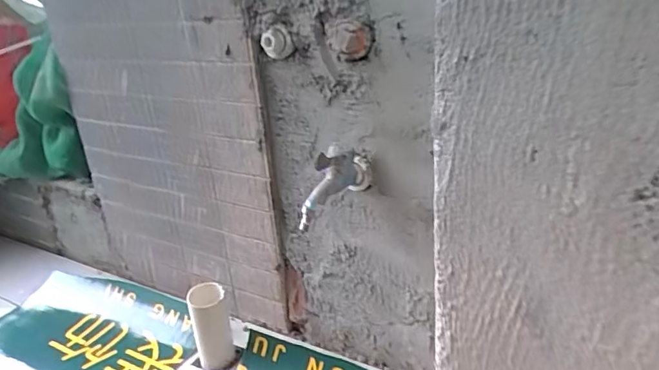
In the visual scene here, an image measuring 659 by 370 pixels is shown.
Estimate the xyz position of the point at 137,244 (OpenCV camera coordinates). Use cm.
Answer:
(-32.2, 10.0, 84.6)

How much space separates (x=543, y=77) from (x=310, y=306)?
0.53 meters

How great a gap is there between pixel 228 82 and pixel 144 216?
1.038 feet

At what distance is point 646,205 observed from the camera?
9.92 inches

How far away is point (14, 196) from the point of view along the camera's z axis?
904 mm

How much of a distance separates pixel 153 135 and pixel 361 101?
1.100ft

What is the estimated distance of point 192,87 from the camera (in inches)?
25.21

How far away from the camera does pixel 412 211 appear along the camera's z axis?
1.896 feet

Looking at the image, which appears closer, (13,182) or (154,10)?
(154,10)

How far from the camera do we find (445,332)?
0.35m

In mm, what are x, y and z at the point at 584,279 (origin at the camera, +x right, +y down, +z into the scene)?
(143, 53, 283)

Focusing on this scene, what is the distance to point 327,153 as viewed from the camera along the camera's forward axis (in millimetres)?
517

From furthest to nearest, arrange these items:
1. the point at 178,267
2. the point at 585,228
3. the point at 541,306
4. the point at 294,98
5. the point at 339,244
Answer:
the point at 178,267
the point at 339,244
the point at 294,98
the point at 541,306
the point at 585,228

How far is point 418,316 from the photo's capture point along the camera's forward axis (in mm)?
625

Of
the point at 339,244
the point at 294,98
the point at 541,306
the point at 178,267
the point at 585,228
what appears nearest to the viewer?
the point at 585,228

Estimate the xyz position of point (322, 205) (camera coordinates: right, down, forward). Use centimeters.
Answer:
(-0.8, 2.2, 52.1)

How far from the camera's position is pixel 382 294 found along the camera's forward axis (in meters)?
0.64

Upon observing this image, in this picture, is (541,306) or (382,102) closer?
(541,306)

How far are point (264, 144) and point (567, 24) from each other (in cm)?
43.0

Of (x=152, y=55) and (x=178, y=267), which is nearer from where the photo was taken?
(x=152, y=55)

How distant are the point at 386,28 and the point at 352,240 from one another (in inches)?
10.16

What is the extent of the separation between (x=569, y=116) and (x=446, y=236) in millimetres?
106

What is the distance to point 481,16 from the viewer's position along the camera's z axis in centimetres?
26.8
